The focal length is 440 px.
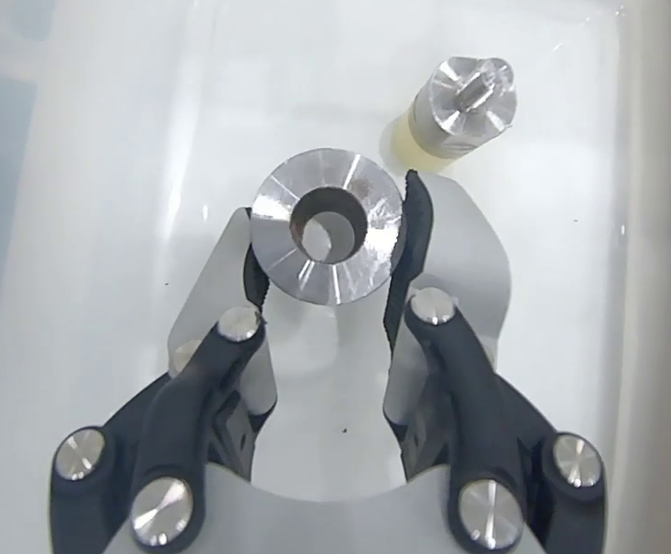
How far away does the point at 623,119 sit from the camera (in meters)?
0.156

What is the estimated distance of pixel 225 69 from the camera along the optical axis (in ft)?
0.503

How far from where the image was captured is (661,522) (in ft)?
0.471

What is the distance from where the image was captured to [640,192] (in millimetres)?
154

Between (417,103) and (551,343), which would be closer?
(417,103)

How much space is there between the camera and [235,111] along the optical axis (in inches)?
6.08

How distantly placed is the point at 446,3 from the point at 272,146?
0.088 meters

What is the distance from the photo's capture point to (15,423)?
0.482 feet

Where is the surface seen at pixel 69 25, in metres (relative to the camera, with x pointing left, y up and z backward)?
(0.067, 0.062, -0.101)

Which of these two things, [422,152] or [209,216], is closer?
[422,152]

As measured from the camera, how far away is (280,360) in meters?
0.161

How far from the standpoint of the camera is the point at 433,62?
15.6 cm

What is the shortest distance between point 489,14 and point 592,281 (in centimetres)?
11.0

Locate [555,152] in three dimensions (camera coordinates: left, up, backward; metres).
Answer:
(-0.084, 0.047, -0.159)

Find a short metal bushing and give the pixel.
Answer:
(361,258)

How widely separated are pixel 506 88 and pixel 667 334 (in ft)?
0.334

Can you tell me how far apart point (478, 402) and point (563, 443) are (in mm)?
15

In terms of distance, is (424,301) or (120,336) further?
(120,336)

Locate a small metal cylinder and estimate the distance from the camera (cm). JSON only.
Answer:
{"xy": [460, 108], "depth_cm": 10.8}
